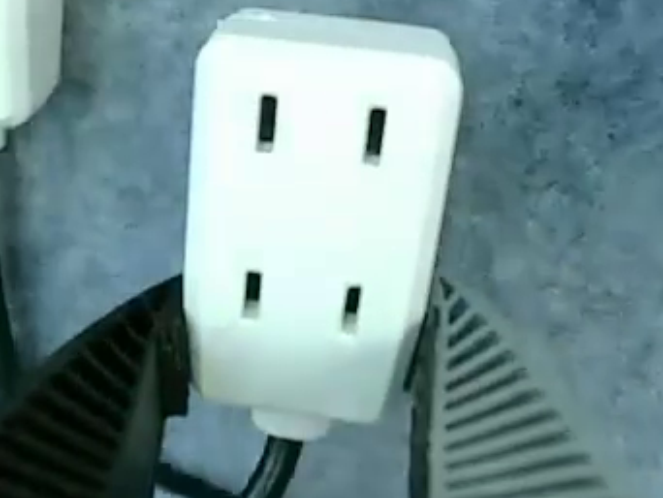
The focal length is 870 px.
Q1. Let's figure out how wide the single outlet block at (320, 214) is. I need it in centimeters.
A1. 3.2 centimeters

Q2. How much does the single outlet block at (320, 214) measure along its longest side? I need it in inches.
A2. 2.4 inches

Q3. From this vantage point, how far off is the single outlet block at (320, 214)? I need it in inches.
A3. 4.3 inches

